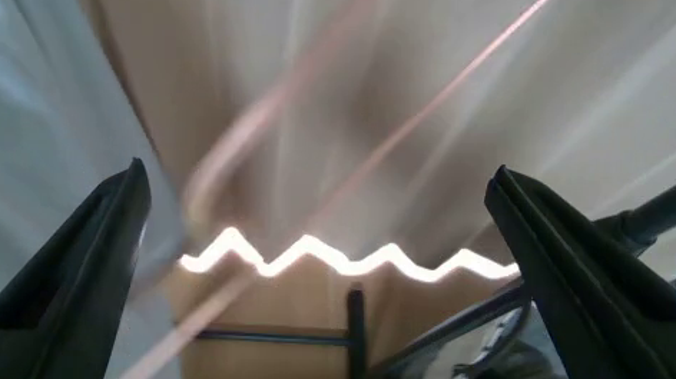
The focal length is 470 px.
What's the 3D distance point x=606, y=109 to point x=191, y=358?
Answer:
80.0 centimetres
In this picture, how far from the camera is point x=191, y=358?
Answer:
About 88.4 centimetres.
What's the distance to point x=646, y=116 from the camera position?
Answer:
About 61.7 centimetres from the camera.
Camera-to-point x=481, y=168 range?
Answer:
Its depth is about 70.1 centimetres.
